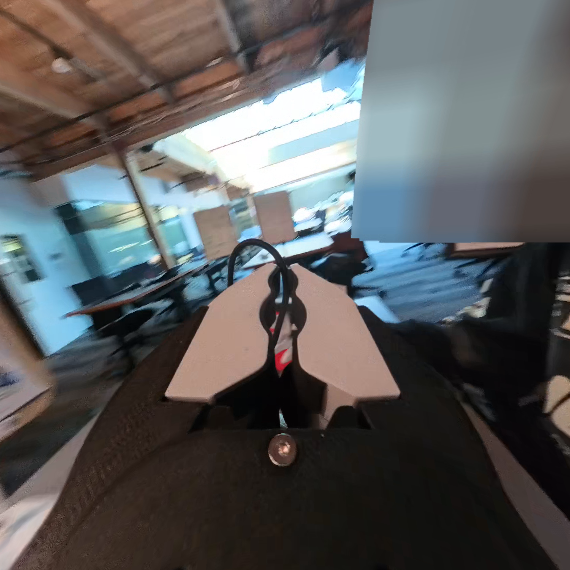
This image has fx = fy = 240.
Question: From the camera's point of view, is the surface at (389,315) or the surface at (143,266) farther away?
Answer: surface at (143,266)

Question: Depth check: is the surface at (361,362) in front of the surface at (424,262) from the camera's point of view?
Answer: Yes.

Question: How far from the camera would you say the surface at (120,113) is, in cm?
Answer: 395

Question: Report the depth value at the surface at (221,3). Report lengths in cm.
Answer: 238

